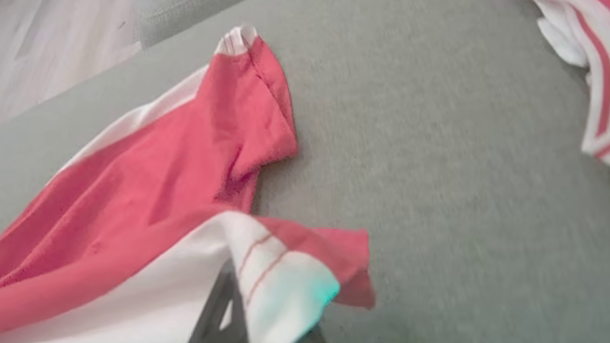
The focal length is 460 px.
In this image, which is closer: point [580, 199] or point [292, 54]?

point [580, 199]

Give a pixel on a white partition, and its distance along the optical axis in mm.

No white partition in this image.

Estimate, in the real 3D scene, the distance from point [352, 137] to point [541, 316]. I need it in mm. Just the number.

140

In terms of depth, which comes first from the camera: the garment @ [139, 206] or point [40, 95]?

garment @ [139, 206]

